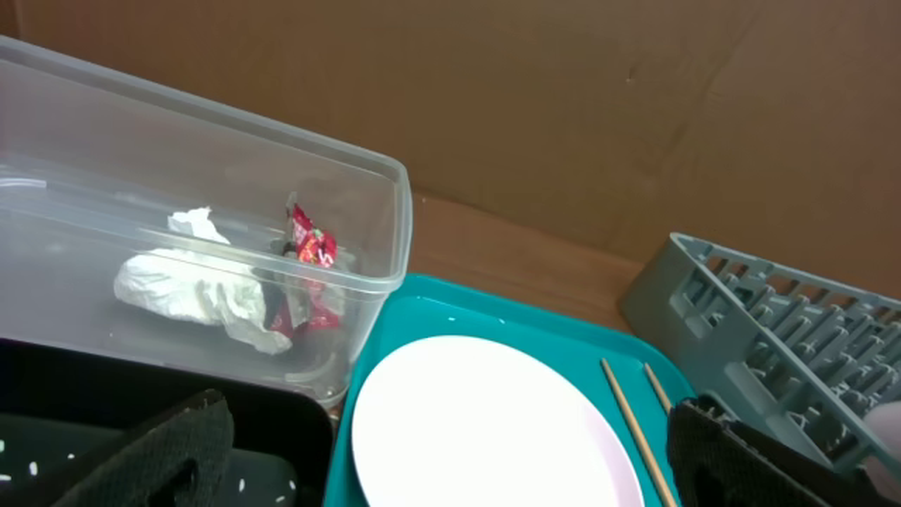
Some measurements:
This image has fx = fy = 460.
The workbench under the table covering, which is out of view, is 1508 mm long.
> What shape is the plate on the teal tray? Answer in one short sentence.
The plate is round.
> quick one: wrist camera frame, up or down for the fingers to point at the plate seen at (484, 421)
down
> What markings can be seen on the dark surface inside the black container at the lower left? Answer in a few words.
Small scattered white specks
> how far left or right do the fingers have to go to be in line with the plate seen at (484, 421)
[millimeters] Roughly is fine.
right by 23
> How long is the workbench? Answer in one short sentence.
The workbench is 1508 mm long.
> From the tips of the fingers, how far forward along the approach axis is the plate seen at (484, 421), in millimeters? Roughly is fine. Leave out the unit.
157
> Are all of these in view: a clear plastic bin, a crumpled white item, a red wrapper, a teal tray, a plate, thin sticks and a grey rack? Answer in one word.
Yes
